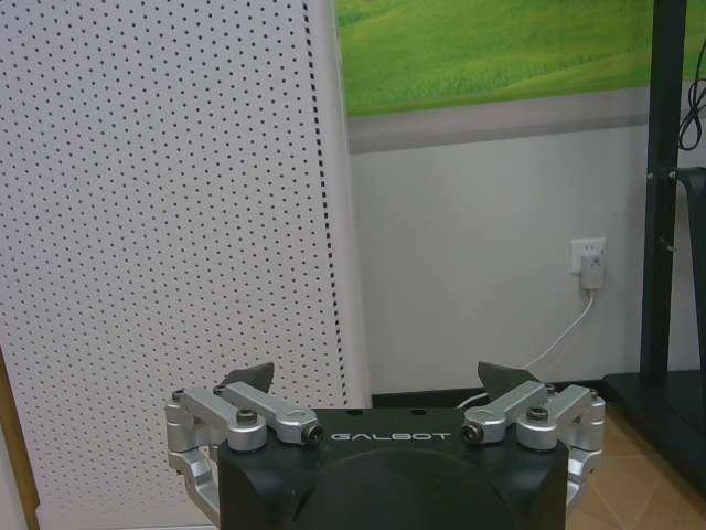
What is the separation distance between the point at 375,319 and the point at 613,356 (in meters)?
0.620

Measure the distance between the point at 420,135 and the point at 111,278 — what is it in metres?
0.728

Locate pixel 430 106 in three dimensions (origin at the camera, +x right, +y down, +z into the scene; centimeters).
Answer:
(17.6, -38.6, 101.2)

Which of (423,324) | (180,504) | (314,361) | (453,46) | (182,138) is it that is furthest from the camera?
(423,324)

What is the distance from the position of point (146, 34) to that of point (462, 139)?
0.705 meters

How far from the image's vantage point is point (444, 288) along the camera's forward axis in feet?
3.605

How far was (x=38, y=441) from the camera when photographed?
0.675 meters

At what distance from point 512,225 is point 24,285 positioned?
975mm

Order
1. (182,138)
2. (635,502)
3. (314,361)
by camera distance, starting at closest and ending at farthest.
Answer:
(182,138), (314,361), (635,502)

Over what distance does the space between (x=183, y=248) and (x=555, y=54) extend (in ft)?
2.996

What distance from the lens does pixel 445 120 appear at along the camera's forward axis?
1.017m

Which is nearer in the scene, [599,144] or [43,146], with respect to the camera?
[43,146]

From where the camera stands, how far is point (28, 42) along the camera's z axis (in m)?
0.557

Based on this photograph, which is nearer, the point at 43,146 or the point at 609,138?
the point at 43,146

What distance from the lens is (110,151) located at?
0.581 m

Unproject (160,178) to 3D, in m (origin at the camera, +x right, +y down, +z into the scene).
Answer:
(-0.264, -0.127, 0.585)

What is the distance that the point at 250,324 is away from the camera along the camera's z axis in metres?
0.620

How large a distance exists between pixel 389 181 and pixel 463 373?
1.750 ft

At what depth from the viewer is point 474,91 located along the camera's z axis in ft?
3.285

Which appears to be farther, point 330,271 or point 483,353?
point 483,353

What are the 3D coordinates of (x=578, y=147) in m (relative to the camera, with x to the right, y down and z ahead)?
(0.525, -0.294, 1.016)

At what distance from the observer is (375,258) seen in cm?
109.1

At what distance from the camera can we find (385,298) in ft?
3.644
